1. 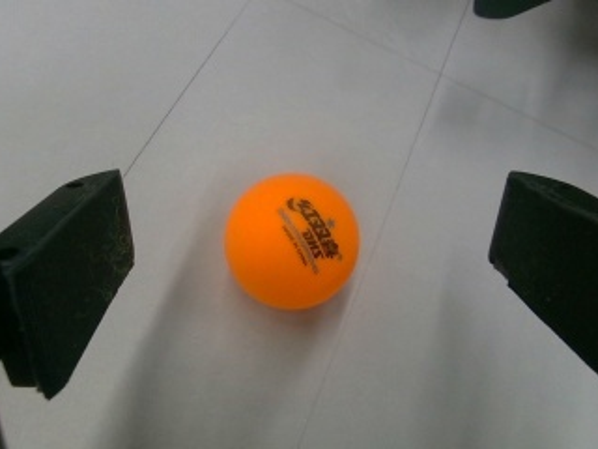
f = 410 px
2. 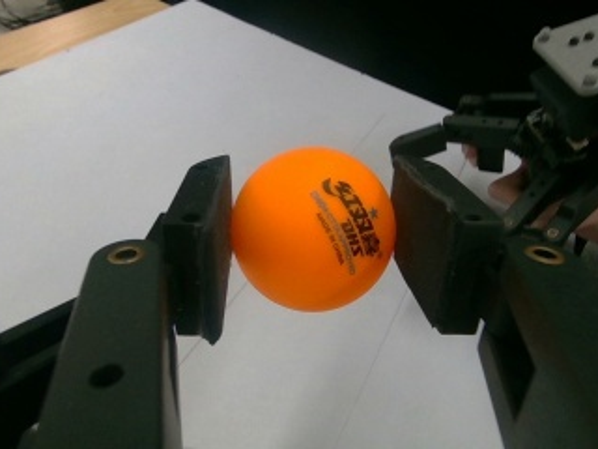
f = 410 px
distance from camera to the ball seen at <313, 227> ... 98 millimeters
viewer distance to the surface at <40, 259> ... 244 millimeters
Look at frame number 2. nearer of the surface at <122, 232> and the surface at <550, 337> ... The surface at <550, 337>
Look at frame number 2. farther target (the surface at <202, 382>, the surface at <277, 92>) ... The surface at <277, 92>
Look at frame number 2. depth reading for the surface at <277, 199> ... 101 millimeters
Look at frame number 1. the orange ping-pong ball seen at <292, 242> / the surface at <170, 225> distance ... 55 millimeters
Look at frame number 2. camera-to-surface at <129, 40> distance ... 438 millimeters
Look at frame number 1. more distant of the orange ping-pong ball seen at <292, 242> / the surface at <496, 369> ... The surface at <496, 369>
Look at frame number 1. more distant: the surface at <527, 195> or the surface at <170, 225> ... The surface at <170, 225>
